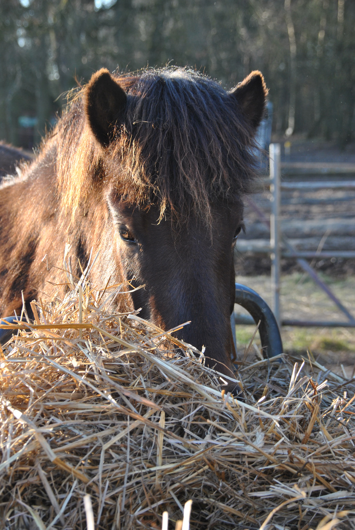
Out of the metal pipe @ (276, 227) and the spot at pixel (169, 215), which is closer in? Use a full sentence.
Between the metal pipe @ (276, 227) and the spot at pixel (169, 215), the one that comes first in depth is the spot at pixel (169, 215).
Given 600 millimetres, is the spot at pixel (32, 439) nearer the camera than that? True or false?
False.
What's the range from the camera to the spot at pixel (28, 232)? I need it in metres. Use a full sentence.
The z-distance from the camera to the spot at pixel (28, 232) is 1.69 metres.
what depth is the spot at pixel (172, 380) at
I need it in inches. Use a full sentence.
From where the picture was taken, the spot at pixel (172, 380) is about 45 inches away.
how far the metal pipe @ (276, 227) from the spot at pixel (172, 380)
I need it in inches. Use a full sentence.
The distance of the metal pipe @ (276, 227) from the spot at pixel (172, 380) is about 98 inches.
